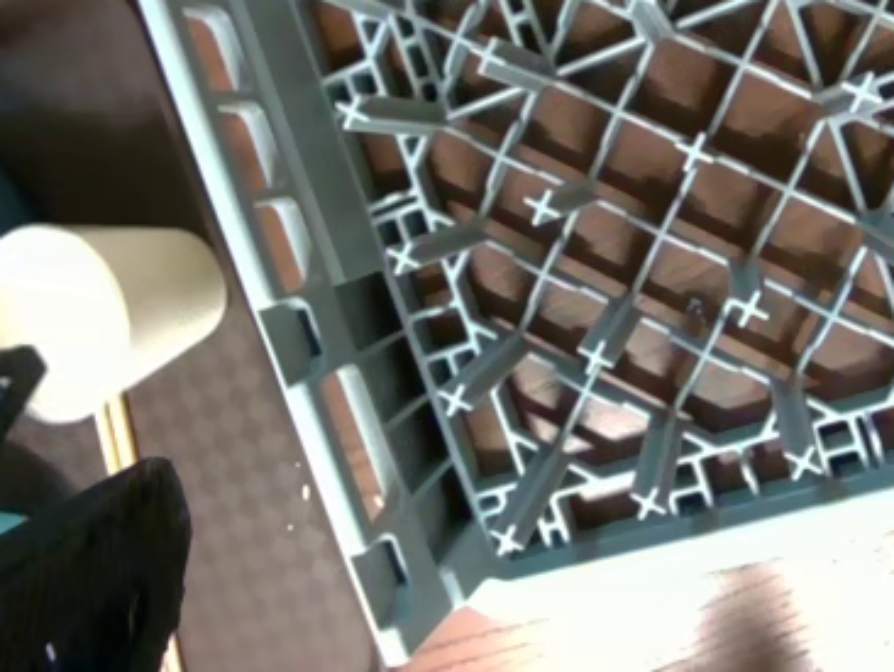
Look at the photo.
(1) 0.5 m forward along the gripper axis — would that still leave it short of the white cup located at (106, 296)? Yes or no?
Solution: No.
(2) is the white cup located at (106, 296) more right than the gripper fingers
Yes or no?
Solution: No.
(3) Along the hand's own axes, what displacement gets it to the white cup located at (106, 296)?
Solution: 0.180 m to the left / 0.080 m down / 0.199 m forward.
